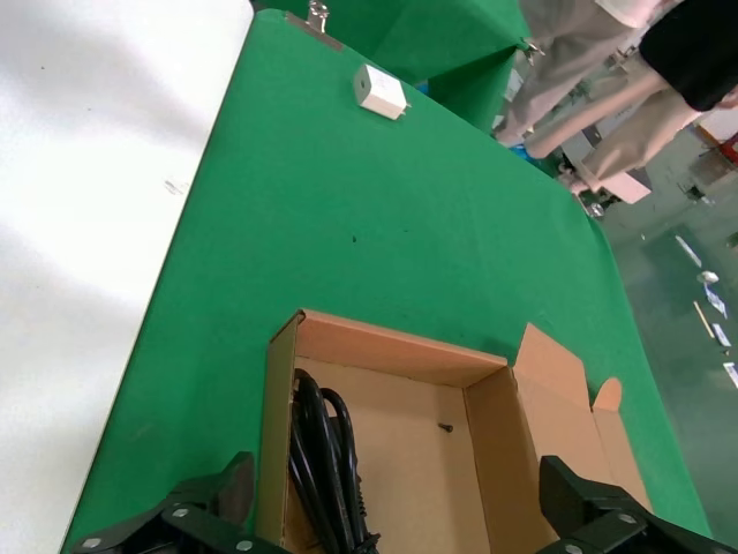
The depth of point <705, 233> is 4195 millimetres.
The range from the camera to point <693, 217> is 4289 millimetres.
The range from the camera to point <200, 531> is 94 millimetres.
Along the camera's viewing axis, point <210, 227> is 322 millimetres out.
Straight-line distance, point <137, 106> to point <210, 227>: 116 millimetres.
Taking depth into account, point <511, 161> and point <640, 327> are 2283 millimetres apart.
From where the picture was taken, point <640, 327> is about 2501 millimetres away.
